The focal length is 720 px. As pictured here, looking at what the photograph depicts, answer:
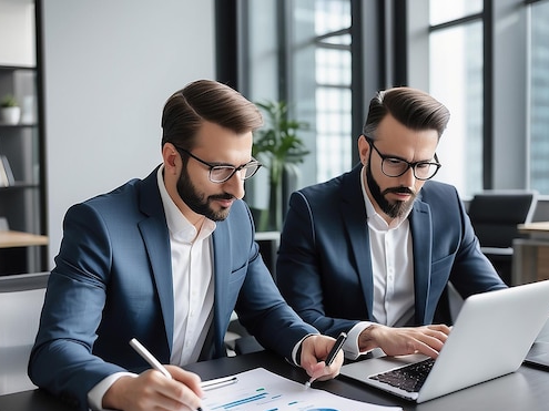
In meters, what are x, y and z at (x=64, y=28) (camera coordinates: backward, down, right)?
(-5.10, -1.27, -1.49)

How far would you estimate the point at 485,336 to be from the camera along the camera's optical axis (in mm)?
1254

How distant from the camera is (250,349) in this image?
180 cm

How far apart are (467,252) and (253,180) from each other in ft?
12.8

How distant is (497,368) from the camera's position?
1.35 meters

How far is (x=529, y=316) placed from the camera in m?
1.34

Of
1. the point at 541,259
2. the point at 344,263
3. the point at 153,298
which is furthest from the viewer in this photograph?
the point at 541,259

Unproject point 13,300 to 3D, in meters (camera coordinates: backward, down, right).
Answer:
(-1.74, 0.23, -0.64)

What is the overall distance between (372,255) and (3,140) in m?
3.32

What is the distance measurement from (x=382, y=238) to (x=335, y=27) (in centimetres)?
356

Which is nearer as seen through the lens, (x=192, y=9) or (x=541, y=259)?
(x=541, y=259)

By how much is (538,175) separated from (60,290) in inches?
168

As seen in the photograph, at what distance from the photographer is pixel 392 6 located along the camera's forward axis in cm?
508

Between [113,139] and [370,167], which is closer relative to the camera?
[370,167]

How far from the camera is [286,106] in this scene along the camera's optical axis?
563 centimetres

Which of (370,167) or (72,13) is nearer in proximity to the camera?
(370,167)

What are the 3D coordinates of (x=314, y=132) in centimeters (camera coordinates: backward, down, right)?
(-552, -56, 31)

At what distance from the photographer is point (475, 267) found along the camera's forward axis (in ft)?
6.96

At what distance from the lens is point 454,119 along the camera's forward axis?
5462 millimetres

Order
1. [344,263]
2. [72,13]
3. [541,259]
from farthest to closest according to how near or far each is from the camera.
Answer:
[72,13], [541,259], [344,263]

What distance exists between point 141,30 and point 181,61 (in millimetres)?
393

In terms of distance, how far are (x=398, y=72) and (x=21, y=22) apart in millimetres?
2575

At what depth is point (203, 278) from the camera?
1708 millimetres
